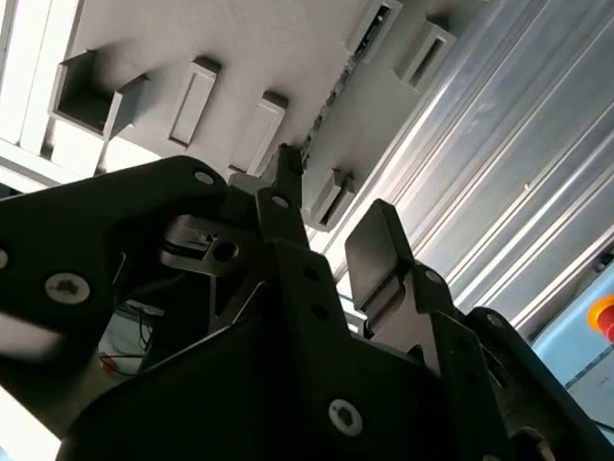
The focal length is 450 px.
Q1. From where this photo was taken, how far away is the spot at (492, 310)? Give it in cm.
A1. 13.3 centimetres

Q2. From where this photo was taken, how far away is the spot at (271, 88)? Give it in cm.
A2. 28.9 centimetres

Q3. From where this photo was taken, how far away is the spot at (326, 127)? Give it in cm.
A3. 30.1 centimetres

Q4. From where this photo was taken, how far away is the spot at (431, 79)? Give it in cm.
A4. 29.0 centimetres

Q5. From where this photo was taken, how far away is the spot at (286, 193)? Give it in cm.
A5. 12.7 centimetres

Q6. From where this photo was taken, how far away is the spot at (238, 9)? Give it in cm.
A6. 26.5 centimetres

